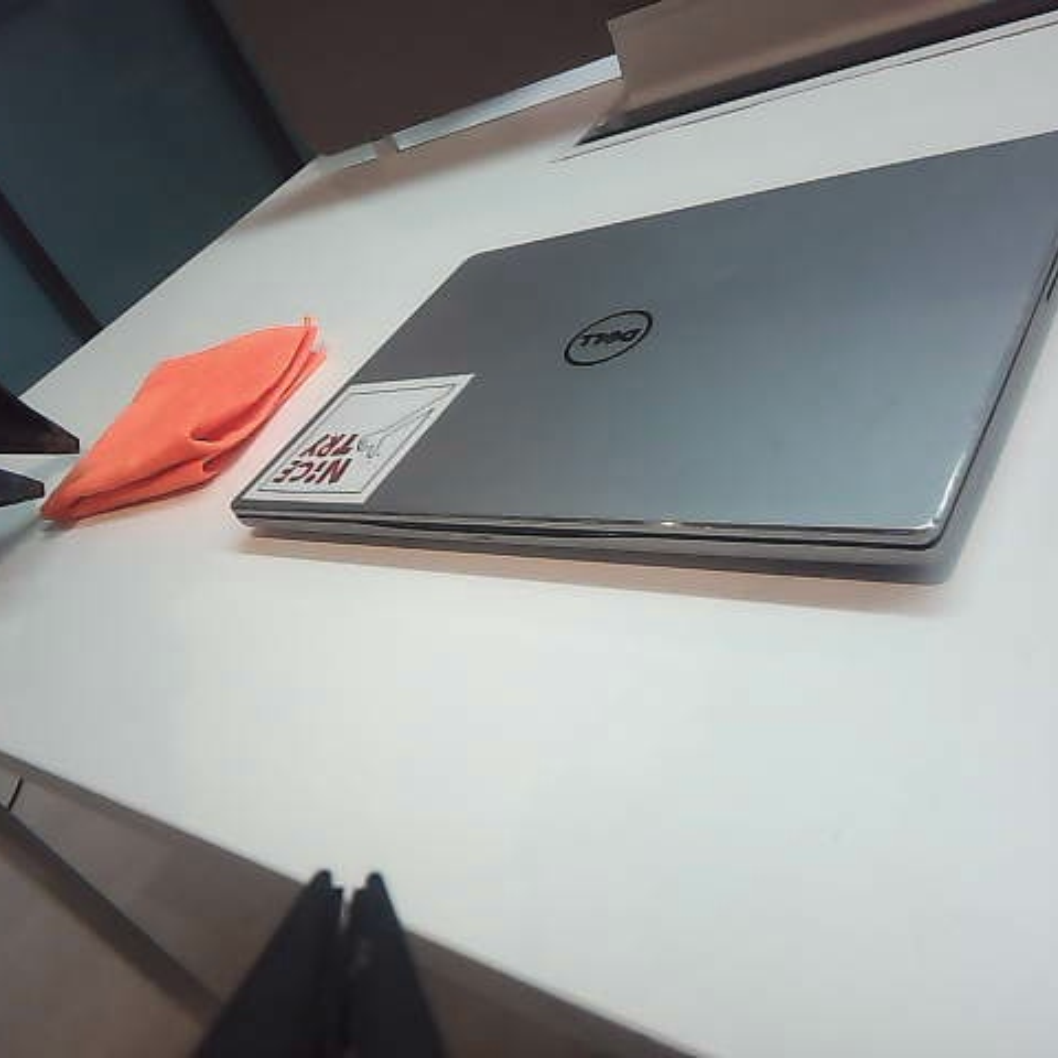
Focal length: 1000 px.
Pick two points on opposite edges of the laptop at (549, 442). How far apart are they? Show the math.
Actual size: about 33.2 cm
Edges: (233, 508), (1038, 341)
Size in the image = sqrt((1038 - 233)^2 + (508 - 341)^2) = 822 px
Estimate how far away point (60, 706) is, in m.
0.45
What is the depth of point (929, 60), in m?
0.56
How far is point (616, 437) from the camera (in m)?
0.36
